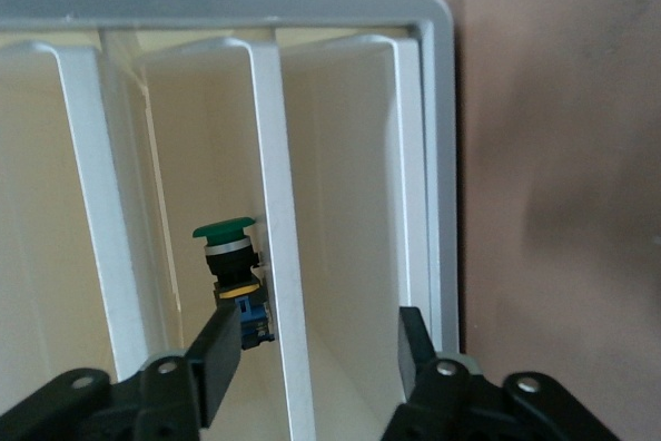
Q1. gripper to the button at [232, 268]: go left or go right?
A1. Left.

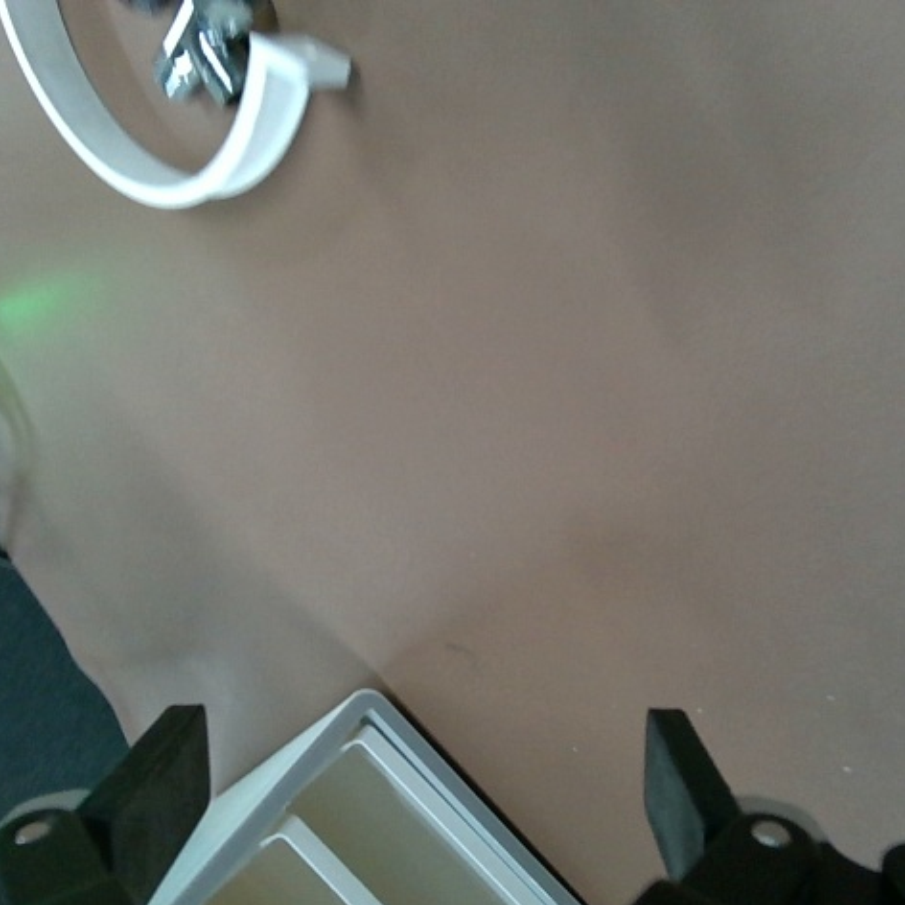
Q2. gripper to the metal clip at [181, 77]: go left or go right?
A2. Left.

